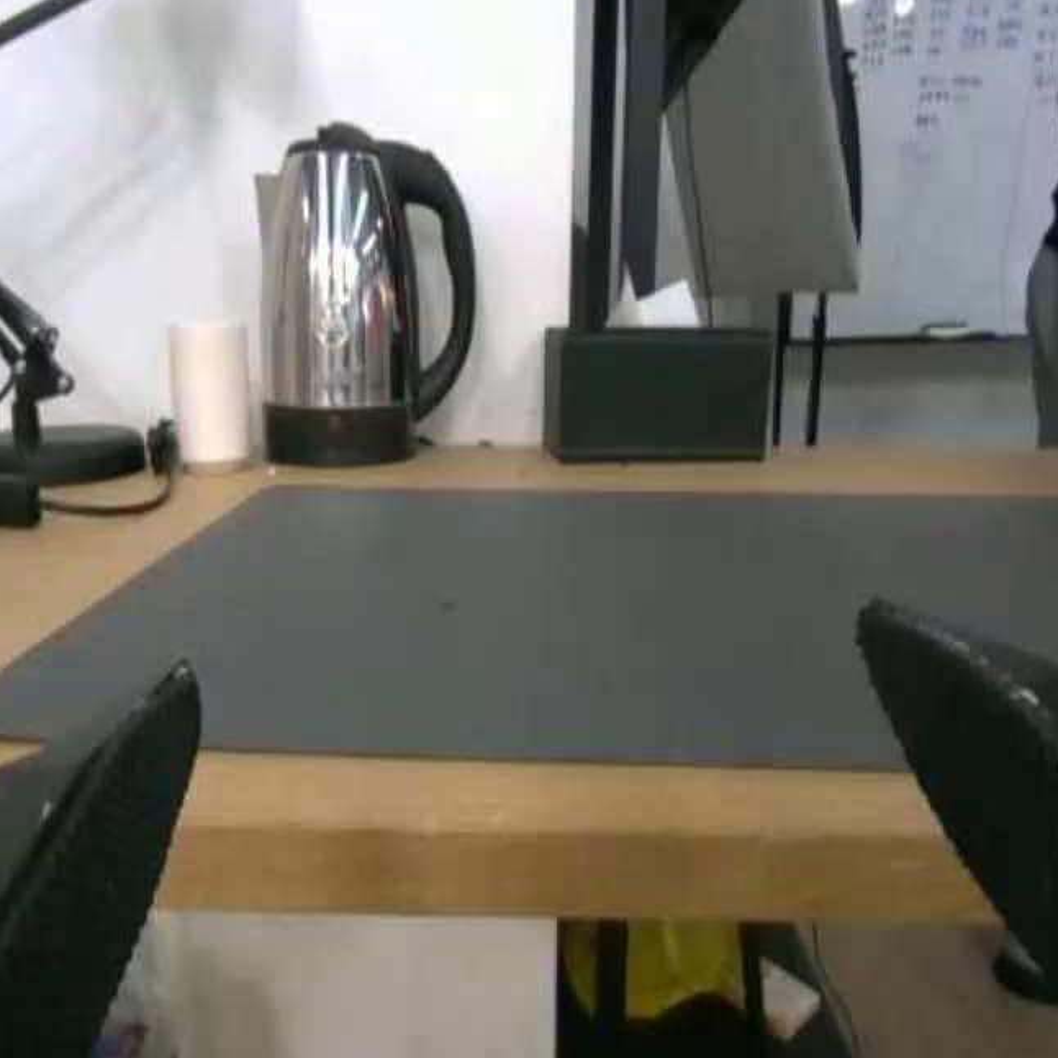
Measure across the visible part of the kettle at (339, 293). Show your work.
Actual size ≈ 20.3 cm
Edges: (262, 293), (475, 293)
Size in pixels = 475 - 262 = 213 px
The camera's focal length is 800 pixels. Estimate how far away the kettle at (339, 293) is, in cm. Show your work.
Distance = focal length × actual size / size in pixels = 800 × 20.3 / 213 = 76.2 cm
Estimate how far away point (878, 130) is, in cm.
246.8
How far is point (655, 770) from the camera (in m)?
0.224
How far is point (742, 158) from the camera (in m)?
1.803
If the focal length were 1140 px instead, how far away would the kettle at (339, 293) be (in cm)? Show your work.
Distance = focal length × actual size / size in pixels = 1140 × 20.3 / 213 = 108.6 cm
